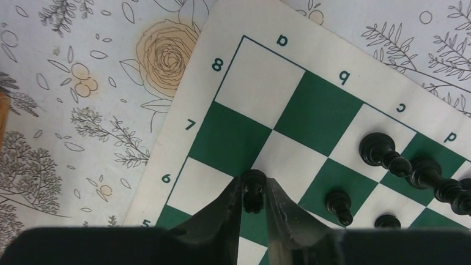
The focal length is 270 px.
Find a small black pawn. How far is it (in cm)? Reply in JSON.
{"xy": [338, 202], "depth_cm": 15.9}
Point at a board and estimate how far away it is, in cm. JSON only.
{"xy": [284, 95], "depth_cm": 14.4}
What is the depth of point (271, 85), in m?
0.142
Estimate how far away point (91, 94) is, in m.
0.145
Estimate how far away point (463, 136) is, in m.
0.151
